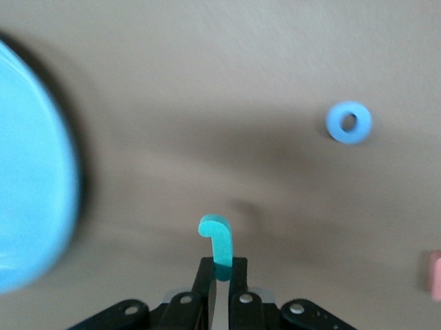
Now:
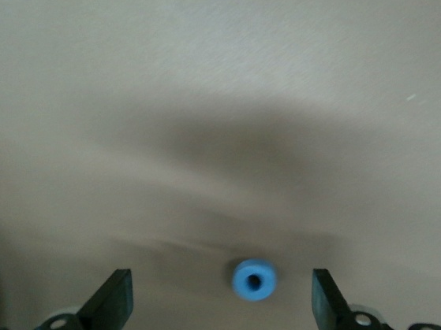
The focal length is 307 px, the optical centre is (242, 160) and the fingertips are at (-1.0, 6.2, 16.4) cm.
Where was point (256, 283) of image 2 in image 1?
[351, 122]
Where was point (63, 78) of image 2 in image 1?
out of view
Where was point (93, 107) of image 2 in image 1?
out of view
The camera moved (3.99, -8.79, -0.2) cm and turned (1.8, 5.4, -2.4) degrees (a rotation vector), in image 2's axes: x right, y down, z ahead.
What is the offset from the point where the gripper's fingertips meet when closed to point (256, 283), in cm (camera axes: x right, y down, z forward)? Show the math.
In image 1: (351, 122)
Lens distortion: small
With the camera's turn undone = (351, 122) rotated by (-1.8, -5.4, 2.4) degrees = (320, 137)
Disparity in y = 137 - 283 = -146 px
Pixels from centre = 137 - 160 = -23 px
Depth = (focal length · move down - pixels from centre · move ahead) / disparity = (307 · (-8.79) - (-23) · (-0.2)) / (-146) = (-2698.53 - 4.6) / (-146) = -2703.13 / (-146) = 18.5 cm
Right of the camera = (x - centre x) · depth / focal length = (256 - 242) · 18.5 / 307 = 0.8 cm
Down from the camera = (y - centre y) · depth / focal length = (283 - 160) · 18.5 / 307 = 7.4 cm
From the fingertips = (right, down, depth) - fingertips = (0.8, 7.4, 18.5) - (-1.0, 6.2, 16.4) = (1.8, 1.2, 2.1) cm
If I closed now, would that point be between the fingertips? no
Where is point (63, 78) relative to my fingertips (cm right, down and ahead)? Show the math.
In image 1: out of view, so can't triangulate
Estimated depth ≈ 17.1 cm
Right of the camera = (x - centre x) · depth / focal length = (63 - 242) · 17.1 / 307 = -10.0 cm
Down from the camera = (y - centre y) · depth / focal length = (78 - 160) · 17.1 / 307 = -4.6 cm
From the fingertips = (right, down, depth) - fingertips = (-10.0, -4.6, 17.1) - (-1.0, 6.2, 16.4) = (-9.0, -10.8, 0.7) cm
If I closed now, would that point be between the fingertips? no
